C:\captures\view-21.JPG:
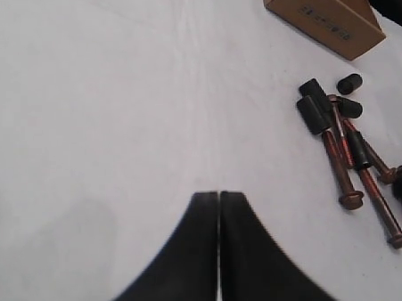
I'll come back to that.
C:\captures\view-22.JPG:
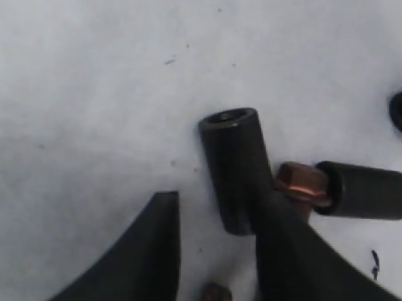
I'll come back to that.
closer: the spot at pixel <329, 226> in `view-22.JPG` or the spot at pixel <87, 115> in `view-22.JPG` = the spot at pixel <87, 115> in `view-22.JPG`
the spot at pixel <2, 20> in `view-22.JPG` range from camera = 10.8 centimeters
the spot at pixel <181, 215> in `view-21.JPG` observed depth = 25.2 centimeters
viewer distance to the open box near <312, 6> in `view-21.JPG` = 43.8 centimeters
